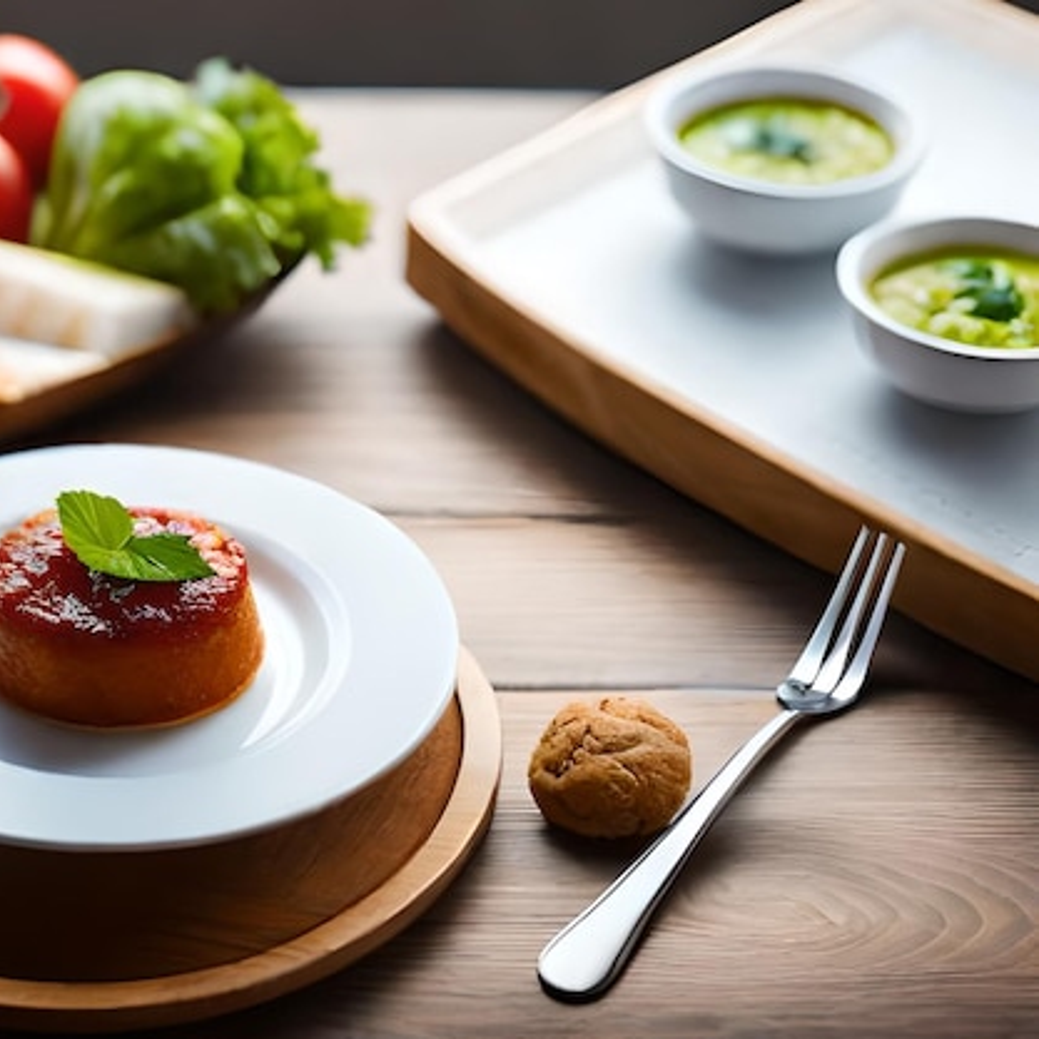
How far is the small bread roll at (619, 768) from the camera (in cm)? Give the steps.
Endpoints: (527, 768), (692, 768)
True span ≈ 4.5 cm
Apparent span = 692 − 527 = 165 px
Focal length ≈ 2500 px
Distance = focal length × true span / apparent span = 2500 × 4.5 / 165 = 68.2 cm
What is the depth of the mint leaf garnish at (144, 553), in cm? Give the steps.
Endpoints: (57, 496), (211, 575)
True span ≈ 4.7 cm
Apparent span = √((211 − 57)² + (575 − 496)²) = 173 px
Distance = focal length × true span / apparent span = 2500 × 4.7 / 173 = 67.9 cm
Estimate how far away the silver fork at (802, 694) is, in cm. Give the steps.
Endpoints: (906, 548), (567, 1000)
True span ≈ 15.7 cm
Apparent span = √((906 − 567)² + (1000 − 548)²) = 565 px
Distance = focal length × true span / apparent span = 2500 × 15.7 / 565 = 69.5 cm
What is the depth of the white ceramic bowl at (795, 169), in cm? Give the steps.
Endpoints: (652, 142), (922, 144)
True span ≈ 9.9 cm
Apparent span = √((922 − 652)² + (144 − 142)²) = 270 px
Distance = focal length × true span / apparent span = 2500 × 9.9 / 270 = 91.7 cm
